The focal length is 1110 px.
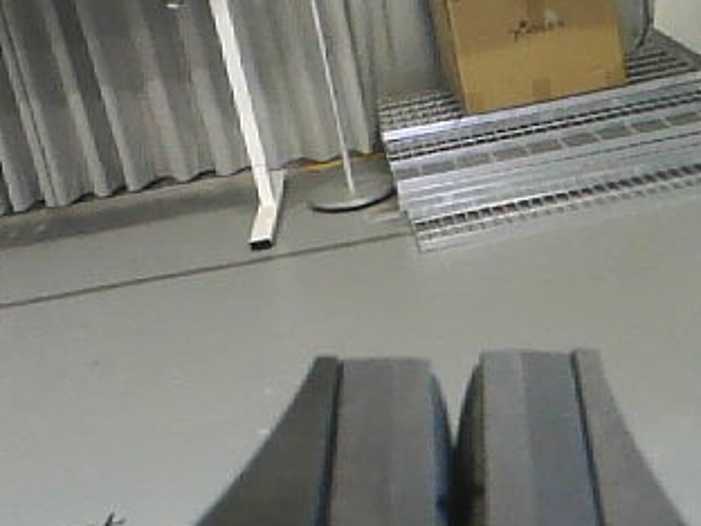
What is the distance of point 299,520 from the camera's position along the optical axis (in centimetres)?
9.2

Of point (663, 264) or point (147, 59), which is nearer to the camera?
point (663, 264)

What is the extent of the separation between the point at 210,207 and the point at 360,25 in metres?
0.79

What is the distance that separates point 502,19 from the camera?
308.5cm

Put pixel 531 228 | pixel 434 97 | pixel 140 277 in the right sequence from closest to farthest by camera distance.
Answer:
pixel 531 228
pixel 140 277
pixel 434 97

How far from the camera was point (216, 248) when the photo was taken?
320.2 centimetres

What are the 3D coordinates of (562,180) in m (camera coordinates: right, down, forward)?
(0.579, -0.221, 2.995)

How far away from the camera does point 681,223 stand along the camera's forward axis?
8.839 ft

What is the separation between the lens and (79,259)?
131.94 inches

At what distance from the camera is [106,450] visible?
87.92 inches

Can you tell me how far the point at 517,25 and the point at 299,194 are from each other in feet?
2.89

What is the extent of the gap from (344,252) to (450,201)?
32.0 cm

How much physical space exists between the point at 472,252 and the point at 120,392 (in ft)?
2.96

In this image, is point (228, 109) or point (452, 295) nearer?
point (452, 295)

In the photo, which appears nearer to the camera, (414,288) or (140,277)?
(414,288)

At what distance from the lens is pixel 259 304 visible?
2760 mm

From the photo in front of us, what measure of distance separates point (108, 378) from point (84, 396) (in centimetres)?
7.9

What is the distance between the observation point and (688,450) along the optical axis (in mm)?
1818

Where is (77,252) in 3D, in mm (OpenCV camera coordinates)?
(-802, -36, 3402)

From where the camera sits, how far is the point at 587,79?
3.17 m

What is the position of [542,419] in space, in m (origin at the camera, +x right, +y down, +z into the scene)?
(0.018, 0.014, 0.104)

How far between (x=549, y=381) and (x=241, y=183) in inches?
144.15

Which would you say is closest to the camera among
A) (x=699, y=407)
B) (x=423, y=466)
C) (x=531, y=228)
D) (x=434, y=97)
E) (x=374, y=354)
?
(x=423, y=466)
